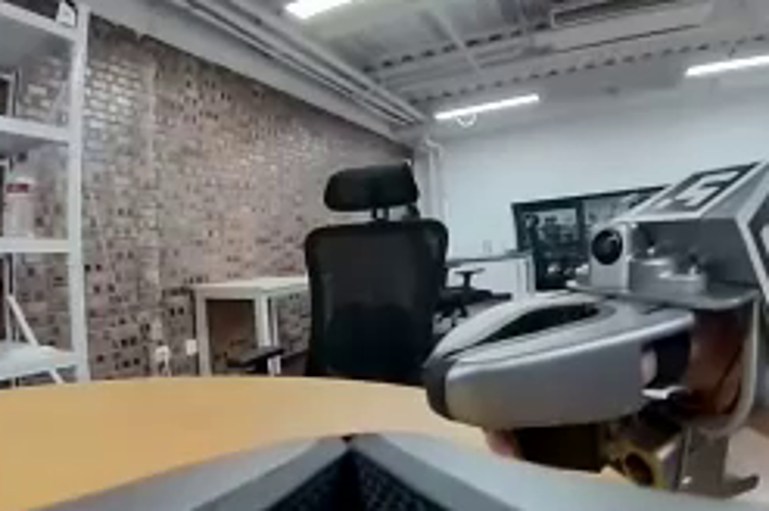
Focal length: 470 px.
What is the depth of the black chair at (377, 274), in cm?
164.5
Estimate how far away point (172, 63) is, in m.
3.030
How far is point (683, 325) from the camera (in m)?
0.154
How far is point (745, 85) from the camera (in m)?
4.183
